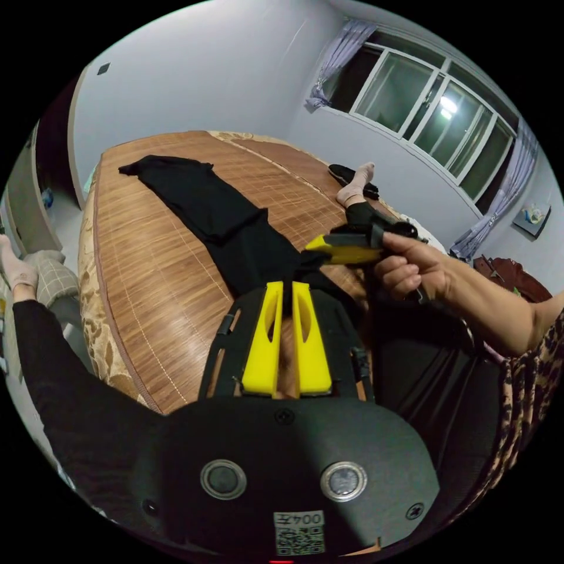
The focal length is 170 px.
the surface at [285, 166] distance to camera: 881 mm
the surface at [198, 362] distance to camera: 229 mm
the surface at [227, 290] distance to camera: 321 mm
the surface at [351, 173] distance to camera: 1081 mm
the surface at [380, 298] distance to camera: 429 mm
